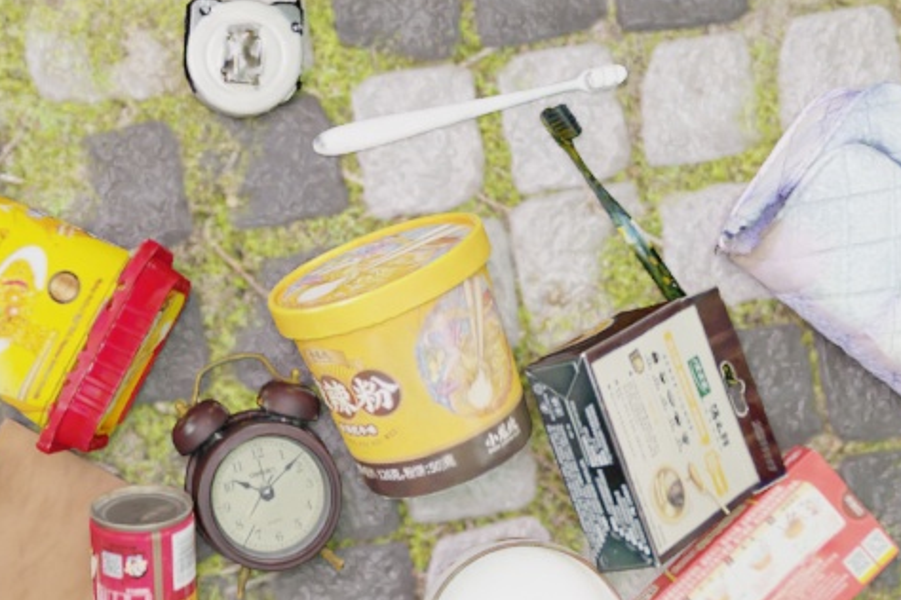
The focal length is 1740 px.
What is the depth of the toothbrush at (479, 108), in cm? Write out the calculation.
Edges: (313, 147), (626, 68)
True span across the line of sight: about 17.9 cm
Span in the image = sqrt((626 - 313)^2 + (147 - 68)^2) = 323 px
Distance = focal length * true span / span in the image = 1740 * 17.9 / 323 = 96.4 cm
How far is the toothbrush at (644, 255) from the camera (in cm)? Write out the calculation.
Edges: (541, 111), (742, 361)
True span across the line of sight: about 17.8 cm
Span in the image = sqrt((742 - 541)^2 + (361 - 111)^2) = 321 px
Distance = focal length * true span / span in the image = 1740 * 17.8 / 321 = 96.5 cm
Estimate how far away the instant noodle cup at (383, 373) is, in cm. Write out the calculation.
Edges: (363, 235), (467, 480)
True span across the line of sight: about 13.8 cm
Span in the image = sqrt((467 - 363)^2 + (480 - 235)^2) = 266 px
Distance = focal length * true span / span in the image = 1740 * 13.8 / 266 = 90.3 cm
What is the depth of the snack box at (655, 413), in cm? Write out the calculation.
Edges: (617, 314), (700, 535)
True span across the line of sight: about 12.5 cm
Span in the image = sqrt((700 - 617)^2 + (535 - 314)^2) = 236 px
Distance = focal length * true span / span in the image = 1740 * 12.5 / 236 = 92.2 cm
